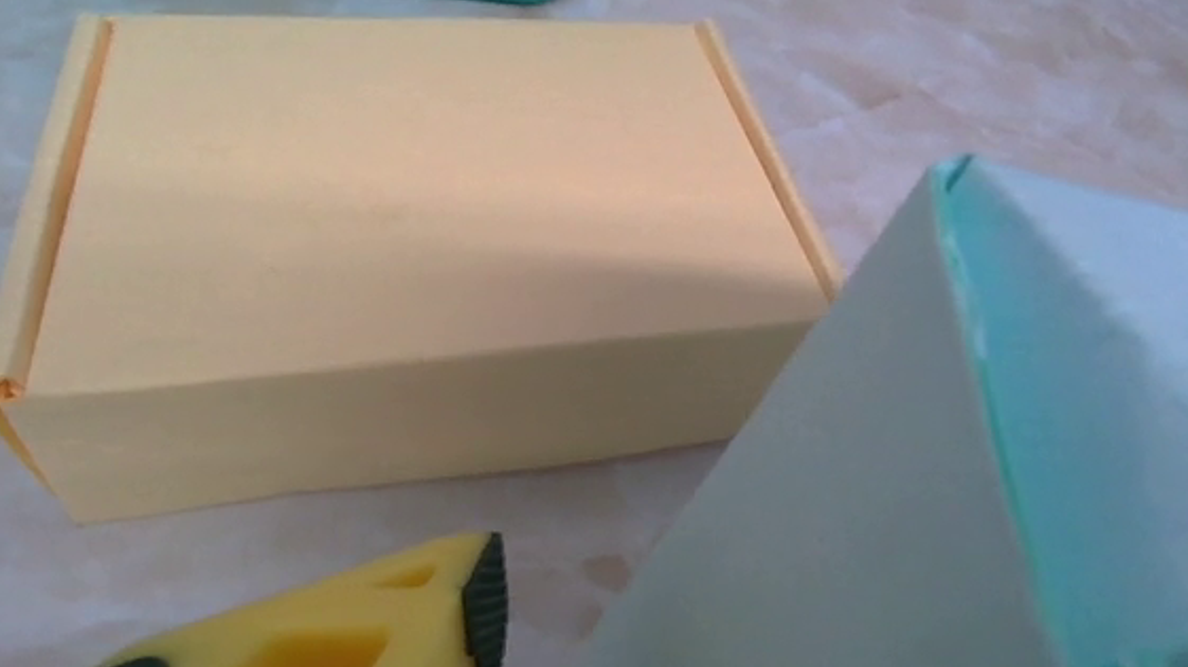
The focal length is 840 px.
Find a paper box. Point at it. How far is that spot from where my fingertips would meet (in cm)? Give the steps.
Where the fingertips would meet: pixel (619, 577), depth: about 9.4 cm
Paper box: pixel (327, 255), depth: about 15.1 cm
Ahead = object depth - fingertip depth = 15.1 - 9.4 = 5.7 cm
Right of the fingertips: about -5.3 cm
Down from the fingertips: about -3.8 cm
Total distance = sqrt(ahead^2 + right^2 + down^2) = sqrt(5.7^2 + (-5.3)^2 + (-3.8)^2) = 8.7 cm
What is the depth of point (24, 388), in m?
0.126
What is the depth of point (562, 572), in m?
0.163
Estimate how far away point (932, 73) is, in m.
0.309
